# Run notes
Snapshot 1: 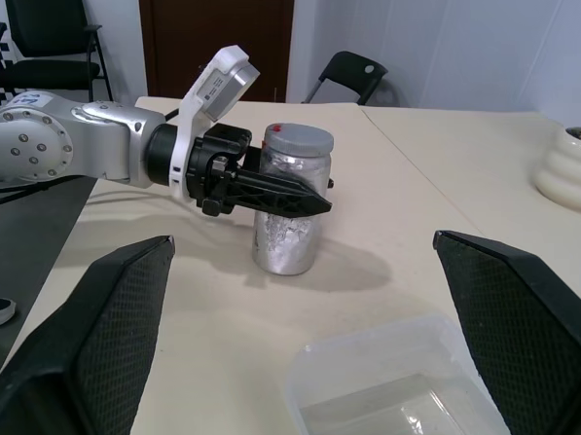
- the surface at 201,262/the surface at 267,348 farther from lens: The surface at 201,262
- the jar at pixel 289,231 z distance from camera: 28.3 centimetres
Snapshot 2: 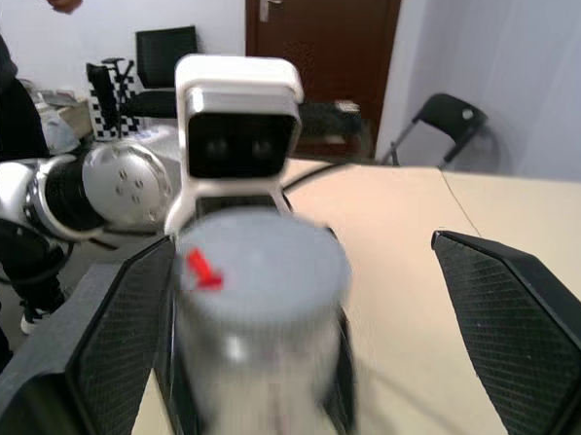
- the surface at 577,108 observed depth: 87.3 centimetres
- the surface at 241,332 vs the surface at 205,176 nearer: The surface at 241,332
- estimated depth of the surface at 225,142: 14.0 centimetres
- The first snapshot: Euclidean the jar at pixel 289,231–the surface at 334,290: 5.8 centimetres
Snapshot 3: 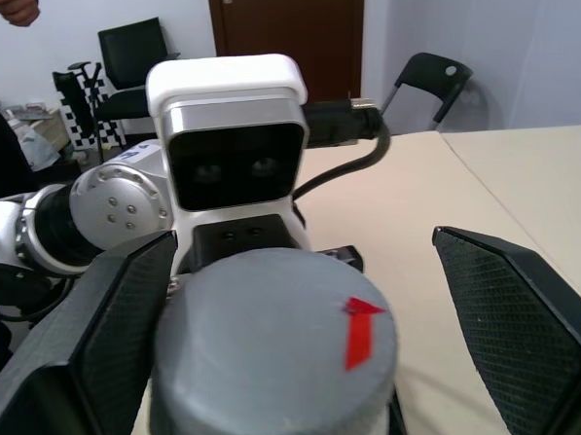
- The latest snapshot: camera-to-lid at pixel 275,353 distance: 7.0 centimetres
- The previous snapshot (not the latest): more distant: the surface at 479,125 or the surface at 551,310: The surface at 479,125
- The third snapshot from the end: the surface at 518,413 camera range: 7.1 centimetres
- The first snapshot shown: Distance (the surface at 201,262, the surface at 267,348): 9.4 centimetres
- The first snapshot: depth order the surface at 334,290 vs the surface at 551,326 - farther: The surface at 334,290
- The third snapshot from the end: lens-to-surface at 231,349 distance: 23.8 centimetres
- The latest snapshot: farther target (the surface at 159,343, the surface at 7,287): The surface at 7,287
